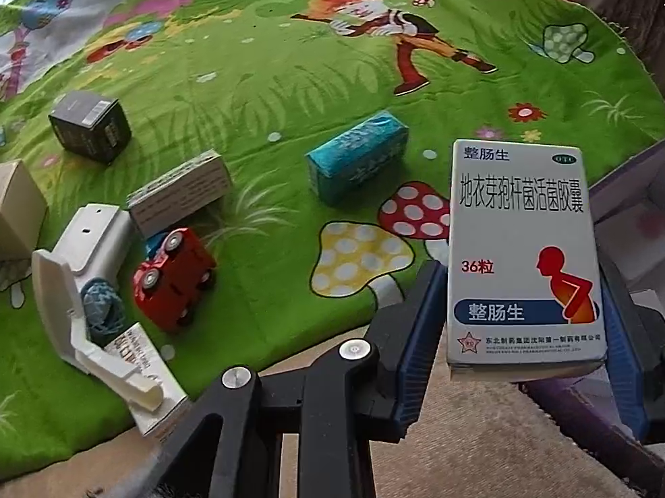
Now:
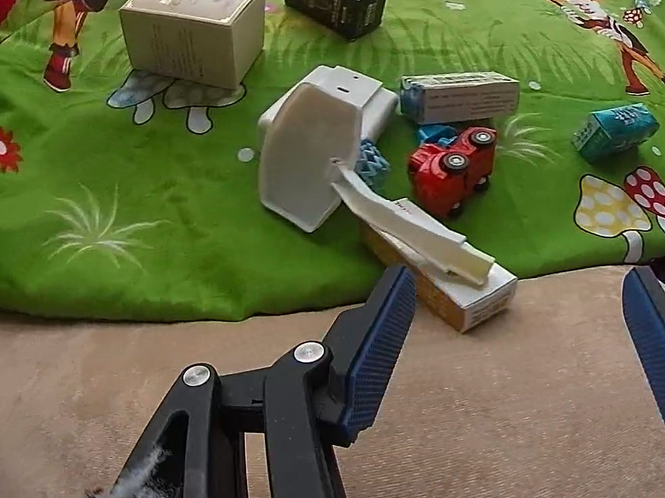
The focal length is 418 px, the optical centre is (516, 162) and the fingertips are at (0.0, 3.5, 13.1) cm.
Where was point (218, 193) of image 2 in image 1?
[36, 357]
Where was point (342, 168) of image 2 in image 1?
[73, 318]
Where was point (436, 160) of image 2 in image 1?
[141, 281]
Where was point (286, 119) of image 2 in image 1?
[42, 283]
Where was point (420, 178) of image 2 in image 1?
[138, 302]
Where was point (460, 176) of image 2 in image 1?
[162, 289]
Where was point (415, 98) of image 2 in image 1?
[134, 216]
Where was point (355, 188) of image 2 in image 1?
[73, 340]
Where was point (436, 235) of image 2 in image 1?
[112, 371]
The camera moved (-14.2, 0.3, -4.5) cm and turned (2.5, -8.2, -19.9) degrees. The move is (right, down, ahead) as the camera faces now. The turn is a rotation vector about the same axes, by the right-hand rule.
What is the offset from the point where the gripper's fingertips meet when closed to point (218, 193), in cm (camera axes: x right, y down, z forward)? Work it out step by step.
In image 1: (36, 357)
Lens distortion: too large to triangulate
Depth ≈ 17.5 cm
Right of the camera ≈ -15.4 cm
Down from the camera ≈ 1.6 cm
Offset = (right, down, depth) - fingertips = (-15.4, 1.6, 17.5) - (0.0, 3.5, 13.1) = (-15.4, -1.9, 4.4) cm
If I closed now, would that point be between the fingertips? no
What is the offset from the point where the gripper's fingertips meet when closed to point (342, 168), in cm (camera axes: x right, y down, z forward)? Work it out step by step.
In image 1: (73, 318)
Lens distortion: too large to triangulate
Depth ≈ 17.8 cm
Right of the camera ≈ -7.9 cm
Down from the camera ≈ 0.3 cm
Offset = (right, down, depth) - fingertips = (-7.9, 0.3, 17.8) - (0.0, 3.5, 13.1) = (-7.9, -3.2, 4.7) cm
If I closed now, would that point be between the fingertips? no
